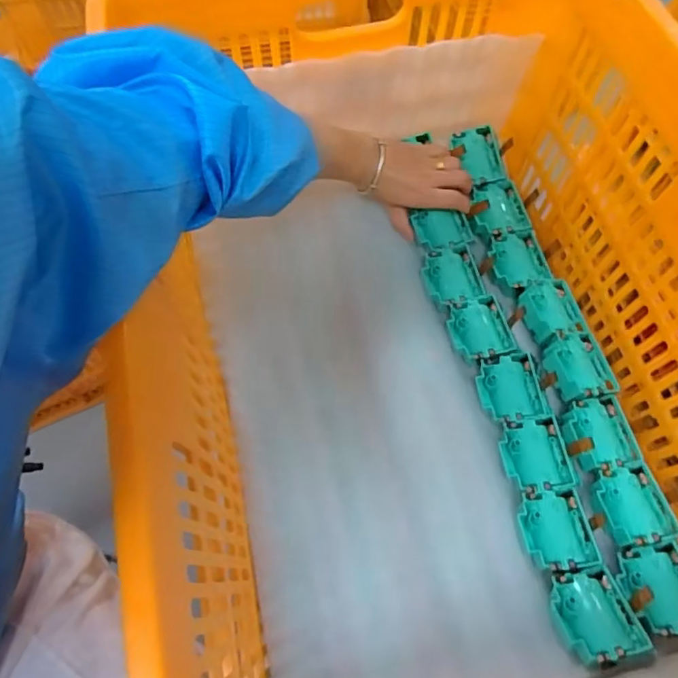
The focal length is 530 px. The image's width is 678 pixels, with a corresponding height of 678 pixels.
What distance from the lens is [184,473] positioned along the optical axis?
0.359 meters

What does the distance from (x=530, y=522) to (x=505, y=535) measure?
2.7cm

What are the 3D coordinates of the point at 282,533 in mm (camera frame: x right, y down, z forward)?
(-58, 200, 548)

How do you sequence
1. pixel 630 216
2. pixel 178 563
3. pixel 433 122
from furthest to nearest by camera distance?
pixel 433 122 > pixel 630 216 > pixel 178 563

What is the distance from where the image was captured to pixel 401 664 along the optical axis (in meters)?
0.478

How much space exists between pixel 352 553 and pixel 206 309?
301mm

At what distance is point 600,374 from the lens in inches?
22.91

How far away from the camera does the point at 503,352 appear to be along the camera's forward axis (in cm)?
59.8

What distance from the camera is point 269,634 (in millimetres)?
503

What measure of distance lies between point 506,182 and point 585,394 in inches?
11.44

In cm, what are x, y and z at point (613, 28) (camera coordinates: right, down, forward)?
(25.0, -28.3, 48.6)

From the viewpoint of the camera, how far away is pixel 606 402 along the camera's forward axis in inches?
22.76

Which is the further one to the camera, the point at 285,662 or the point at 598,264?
the point at 598,264

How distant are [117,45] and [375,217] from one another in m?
0.357

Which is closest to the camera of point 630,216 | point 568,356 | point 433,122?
point 630,216

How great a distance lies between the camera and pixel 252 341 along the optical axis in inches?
23.38

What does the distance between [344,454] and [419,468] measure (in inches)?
3.18

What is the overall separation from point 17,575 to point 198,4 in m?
0.550

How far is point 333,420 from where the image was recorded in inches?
23.05

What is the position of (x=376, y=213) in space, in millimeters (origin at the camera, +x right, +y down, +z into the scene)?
(46, -152, 647)

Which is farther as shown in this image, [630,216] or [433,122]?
[433,122]

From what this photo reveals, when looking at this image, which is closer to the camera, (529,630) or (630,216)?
(529,630)

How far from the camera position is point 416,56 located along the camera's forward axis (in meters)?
0.559
